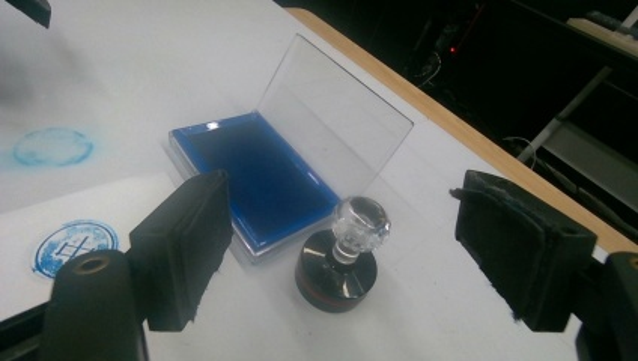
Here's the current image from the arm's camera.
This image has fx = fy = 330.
Q1. If arms enter from the left and right edges of the photo and the nearer arm always does the grasp, should the left arm take the stamp at (83,236)? Return JSON.
A1. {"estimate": "yes"}

Q2. Claim one: the faceted crystal knob at (361,221) sits left of the stamp at (83,236). Claim two: the faceted crystal knob at (361,221) sits right of the stamp at (83,236). Which claim is true, the first claim or the second claim? Return JSON.
A2. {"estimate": "the second claim"}

